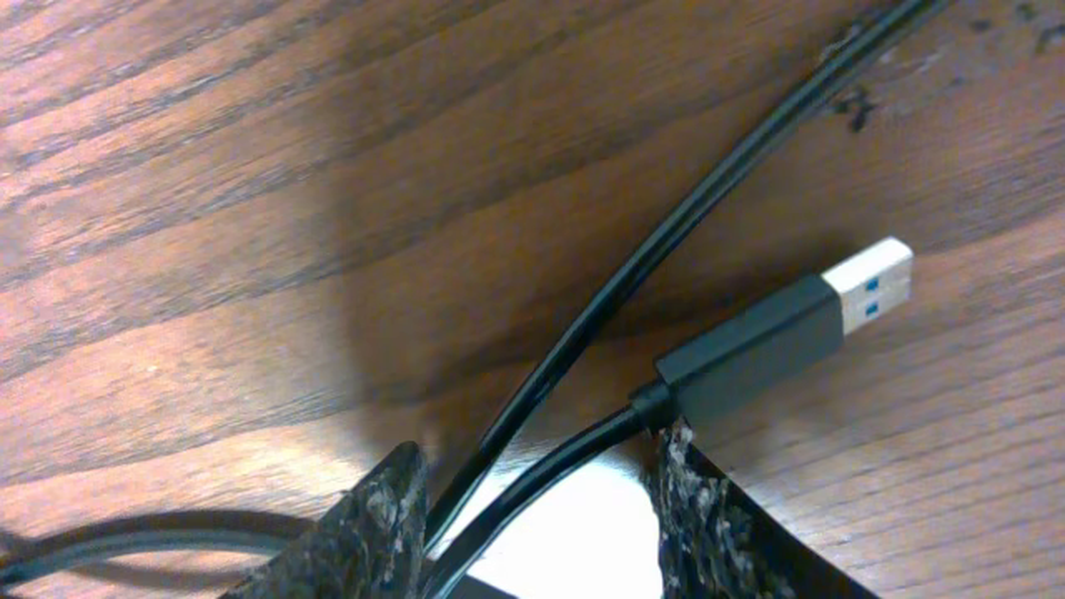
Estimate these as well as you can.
Q: What's the physical length of the black USB plug at (786, 333), in inches? Round it. Return JSON.
A: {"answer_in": 2}
